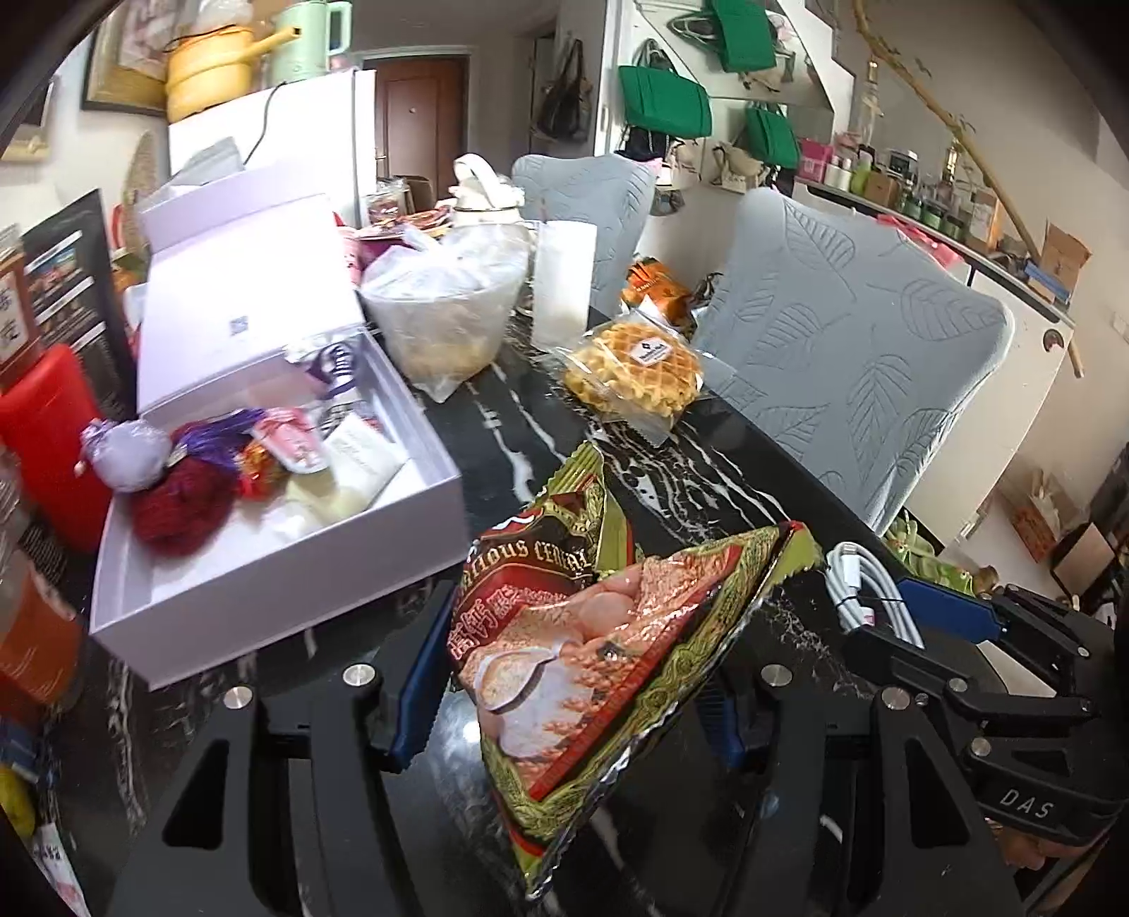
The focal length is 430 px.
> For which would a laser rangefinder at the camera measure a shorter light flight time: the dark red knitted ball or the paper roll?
the dark red knitted ball
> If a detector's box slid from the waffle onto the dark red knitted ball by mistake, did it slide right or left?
left
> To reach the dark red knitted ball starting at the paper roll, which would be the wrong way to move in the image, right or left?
right
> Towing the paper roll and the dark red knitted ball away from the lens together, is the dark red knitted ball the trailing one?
yes
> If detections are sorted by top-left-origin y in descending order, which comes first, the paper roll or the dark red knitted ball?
the dark red knitted ball
